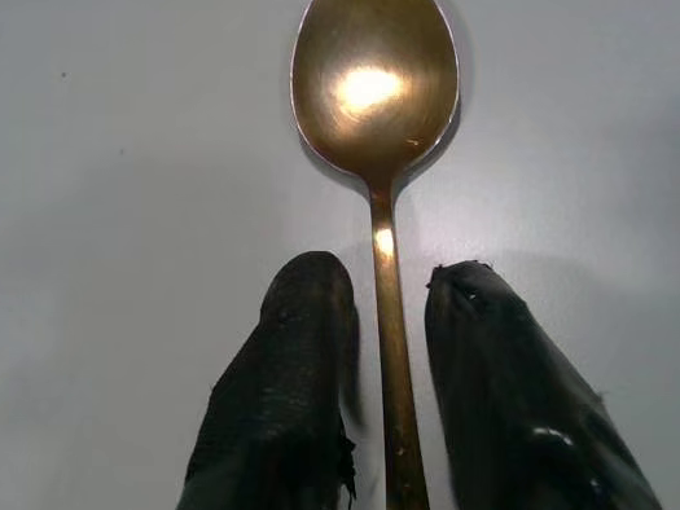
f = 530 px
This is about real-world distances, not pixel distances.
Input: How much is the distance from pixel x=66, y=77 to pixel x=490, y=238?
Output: Estimated: 12.9 cm.
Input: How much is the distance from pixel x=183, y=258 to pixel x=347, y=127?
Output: Estimated: 5.0 cm.
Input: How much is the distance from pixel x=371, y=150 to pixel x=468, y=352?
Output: Estimated: 5.2 cm.
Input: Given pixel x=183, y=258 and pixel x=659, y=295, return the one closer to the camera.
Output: That would be pixel x=659, y=295.
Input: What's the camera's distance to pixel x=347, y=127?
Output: Maybe 11.7 cm.
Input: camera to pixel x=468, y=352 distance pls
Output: It's roughly 7.5 cm from the lens.
